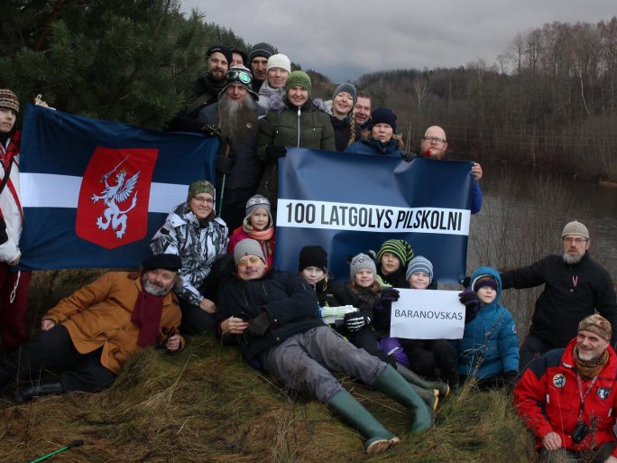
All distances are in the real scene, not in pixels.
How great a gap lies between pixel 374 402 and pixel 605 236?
25.5 meters

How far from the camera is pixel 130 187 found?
19.8 ft

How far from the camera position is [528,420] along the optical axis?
5078mm

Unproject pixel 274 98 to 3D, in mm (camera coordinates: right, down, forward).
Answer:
(-358, -1395, 6920)

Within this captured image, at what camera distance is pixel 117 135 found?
19.0 ft

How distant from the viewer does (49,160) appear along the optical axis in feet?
18.0

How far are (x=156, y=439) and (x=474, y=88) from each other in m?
66.6

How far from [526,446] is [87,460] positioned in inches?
121

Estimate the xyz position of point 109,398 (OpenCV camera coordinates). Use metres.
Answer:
(-1.47, 1.23, 4.81)

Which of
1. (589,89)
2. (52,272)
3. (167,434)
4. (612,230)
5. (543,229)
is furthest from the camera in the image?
(589,89)

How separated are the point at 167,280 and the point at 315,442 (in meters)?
1.77

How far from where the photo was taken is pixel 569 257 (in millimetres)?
6386

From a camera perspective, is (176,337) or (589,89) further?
(589,89)

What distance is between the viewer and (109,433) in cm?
423

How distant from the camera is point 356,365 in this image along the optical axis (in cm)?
487

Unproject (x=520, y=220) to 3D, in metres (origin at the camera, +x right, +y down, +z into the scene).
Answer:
(7.86, -0.40, 24.78)

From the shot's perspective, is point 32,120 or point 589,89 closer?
point 32,120

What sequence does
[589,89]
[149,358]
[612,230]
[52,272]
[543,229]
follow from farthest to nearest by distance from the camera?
1. [589,89]
2. [612,230]
3. [543,229]
4. [52,272]
5. [149,358]

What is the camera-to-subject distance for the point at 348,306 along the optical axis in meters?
5.54

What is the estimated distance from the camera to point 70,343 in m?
4.92

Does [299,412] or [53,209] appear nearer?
[299,412]

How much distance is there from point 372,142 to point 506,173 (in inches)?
1583

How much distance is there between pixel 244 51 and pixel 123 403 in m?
4.28
